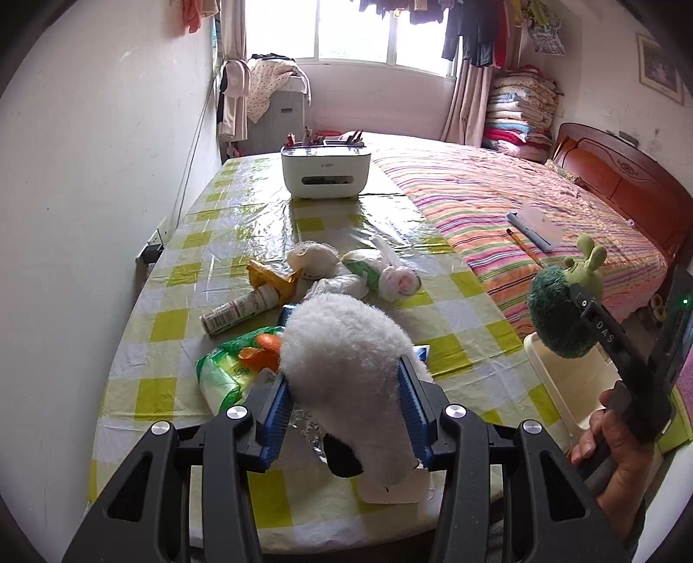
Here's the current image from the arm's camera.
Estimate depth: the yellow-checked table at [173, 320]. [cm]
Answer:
31.2
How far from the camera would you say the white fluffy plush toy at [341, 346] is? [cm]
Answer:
10.6
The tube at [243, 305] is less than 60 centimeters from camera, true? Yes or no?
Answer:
yes
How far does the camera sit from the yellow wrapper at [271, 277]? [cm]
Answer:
31.6
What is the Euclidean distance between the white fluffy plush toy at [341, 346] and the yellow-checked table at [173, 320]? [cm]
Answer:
31.6
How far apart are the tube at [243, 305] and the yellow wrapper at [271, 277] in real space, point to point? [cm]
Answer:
4.9
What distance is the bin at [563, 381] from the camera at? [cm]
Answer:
26.1
